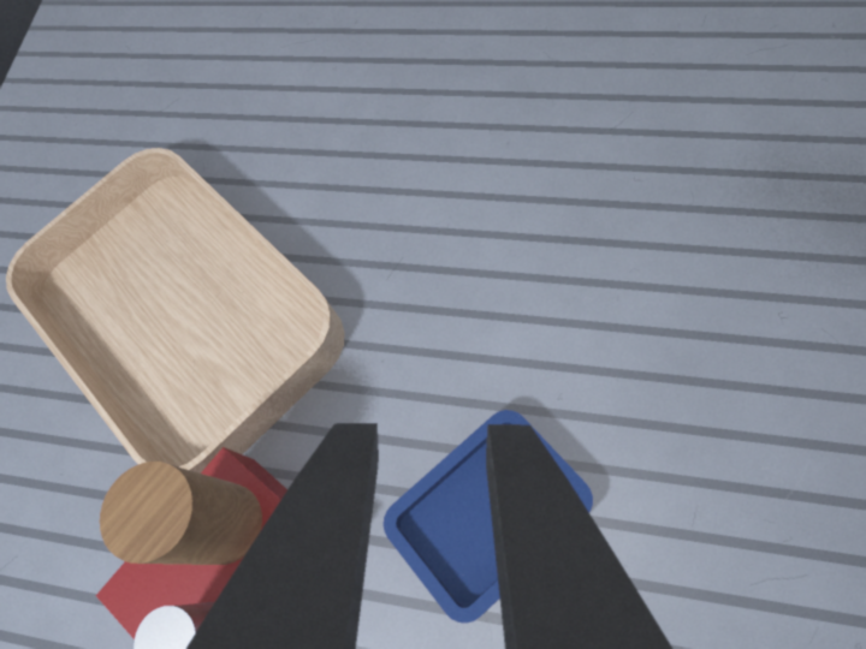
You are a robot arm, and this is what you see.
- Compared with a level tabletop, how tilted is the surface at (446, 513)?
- 0 degrees.
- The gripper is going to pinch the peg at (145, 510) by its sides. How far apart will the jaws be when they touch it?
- 1.4 inches.
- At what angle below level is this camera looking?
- 67 degrees.
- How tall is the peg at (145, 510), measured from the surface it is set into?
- 2.6 inches.
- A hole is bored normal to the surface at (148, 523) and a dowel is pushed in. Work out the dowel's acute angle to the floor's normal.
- 0 degrees.
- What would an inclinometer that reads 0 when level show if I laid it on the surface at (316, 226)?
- 0 degrees.
